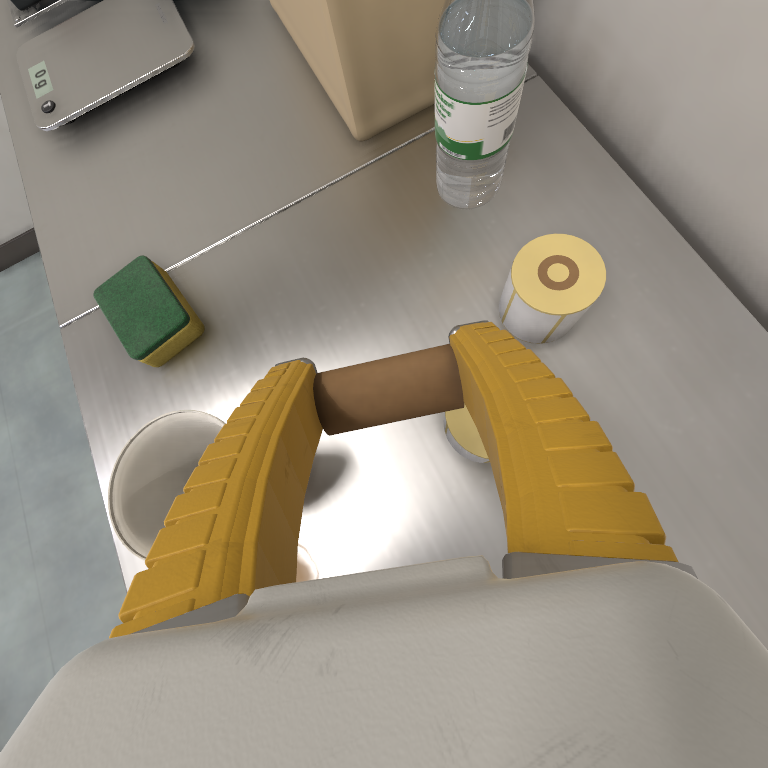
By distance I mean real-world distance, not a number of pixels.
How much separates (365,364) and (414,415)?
3.1 cm

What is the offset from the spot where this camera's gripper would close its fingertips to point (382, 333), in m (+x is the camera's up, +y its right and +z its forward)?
(0.043, -0.002, 0.182)

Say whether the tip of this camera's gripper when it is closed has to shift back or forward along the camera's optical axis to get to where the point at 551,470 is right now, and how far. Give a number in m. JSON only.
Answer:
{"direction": "back", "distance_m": 0.094}

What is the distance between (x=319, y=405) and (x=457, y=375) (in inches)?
2.29

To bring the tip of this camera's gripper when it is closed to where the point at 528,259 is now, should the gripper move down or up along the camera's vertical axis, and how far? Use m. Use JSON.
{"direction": "up", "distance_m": 0.089}

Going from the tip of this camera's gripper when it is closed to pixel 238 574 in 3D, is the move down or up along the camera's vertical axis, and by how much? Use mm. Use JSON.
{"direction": "down", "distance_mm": 41}

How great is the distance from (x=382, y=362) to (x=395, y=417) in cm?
2.4

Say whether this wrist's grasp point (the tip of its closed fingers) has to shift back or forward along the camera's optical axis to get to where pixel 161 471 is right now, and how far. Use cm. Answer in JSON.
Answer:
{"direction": "forward", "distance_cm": 9.5}

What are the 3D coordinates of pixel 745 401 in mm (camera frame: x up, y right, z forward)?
(-14, 284, 295)

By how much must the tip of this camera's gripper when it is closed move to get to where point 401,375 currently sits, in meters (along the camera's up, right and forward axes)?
(-0.001, 0.006, -0.014)

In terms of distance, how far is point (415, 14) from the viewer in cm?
32.1

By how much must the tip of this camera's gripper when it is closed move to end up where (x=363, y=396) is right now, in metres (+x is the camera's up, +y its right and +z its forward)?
(-0.010, -0.009, -0.013)

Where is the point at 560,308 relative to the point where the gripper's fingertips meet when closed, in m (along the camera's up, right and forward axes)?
(0.050, 0.126, 0.101)

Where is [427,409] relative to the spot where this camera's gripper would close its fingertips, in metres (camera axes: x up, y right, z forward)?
(-0.015, 0.018, -0.010)

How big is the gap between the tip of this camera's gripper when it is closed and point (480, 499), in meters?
0.184

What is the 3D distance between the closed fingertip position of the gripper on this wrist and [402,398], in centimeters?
1.9

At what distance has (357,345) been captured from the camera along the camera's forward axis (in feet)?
1.151

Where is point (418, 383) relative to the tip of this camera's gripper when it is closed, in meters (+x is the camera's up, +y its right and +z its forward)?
(-0.004, 0.013, -0.015)

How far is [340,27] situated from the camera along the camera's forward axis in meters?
0.304

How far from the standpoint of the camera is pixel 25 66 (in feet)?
1.606
